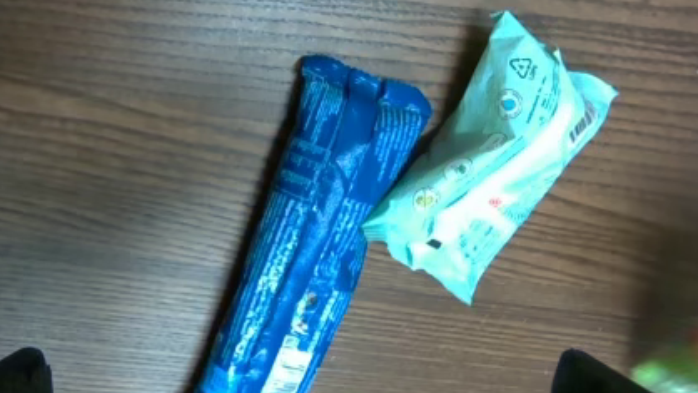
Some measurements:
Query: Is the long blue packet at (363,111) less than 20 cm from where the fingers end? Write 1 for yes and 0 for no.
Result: 1
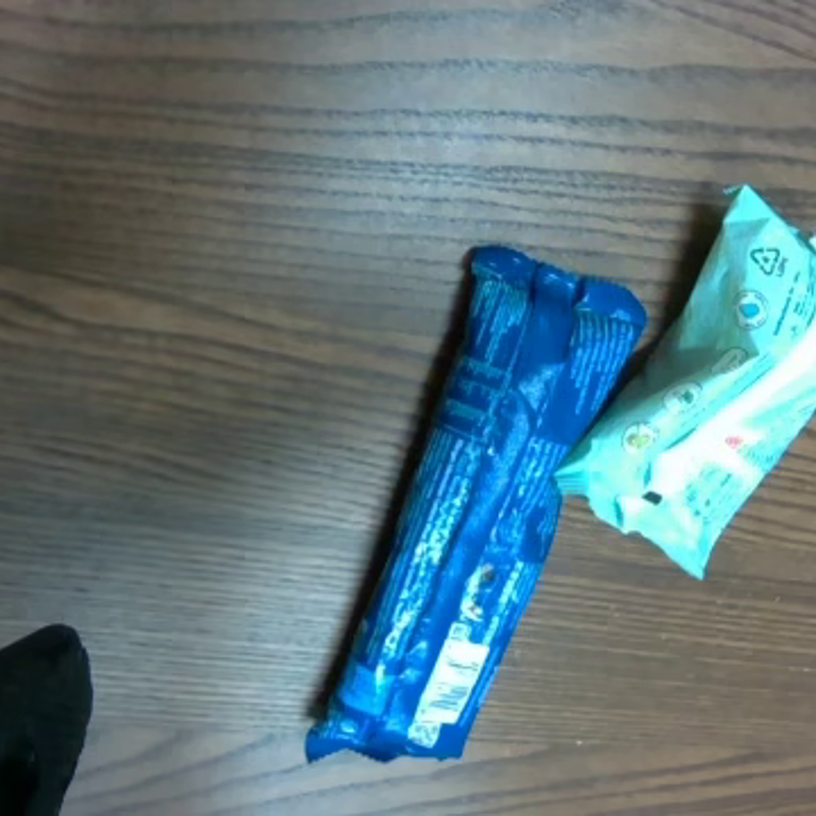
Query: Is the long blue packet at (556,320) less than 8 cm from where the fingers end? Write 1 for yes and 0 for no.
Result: 0
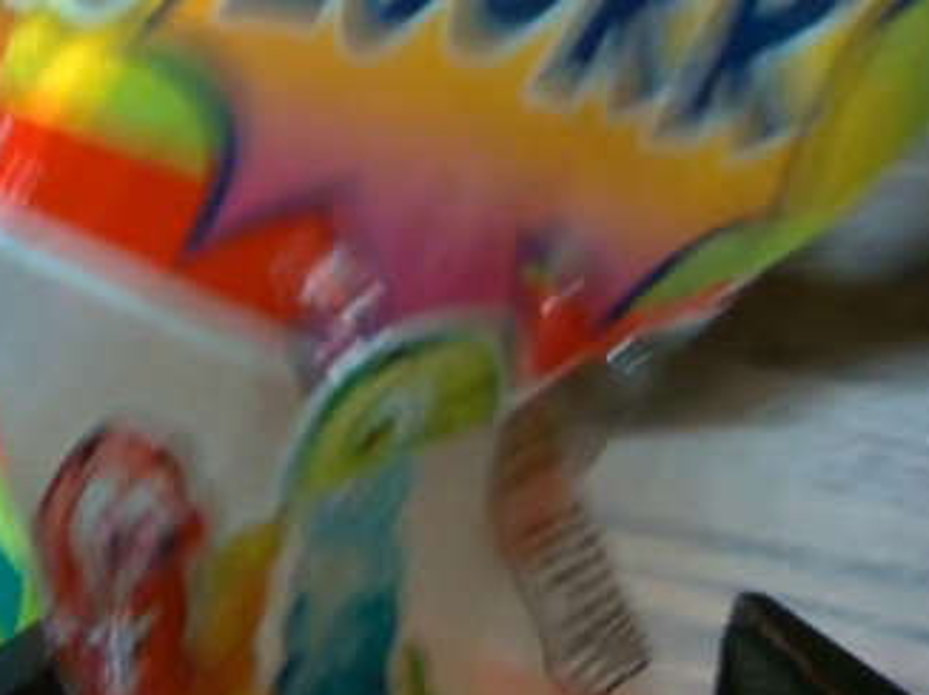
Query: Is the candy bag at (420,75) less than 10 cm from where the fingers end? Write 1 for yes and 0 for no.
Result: 1
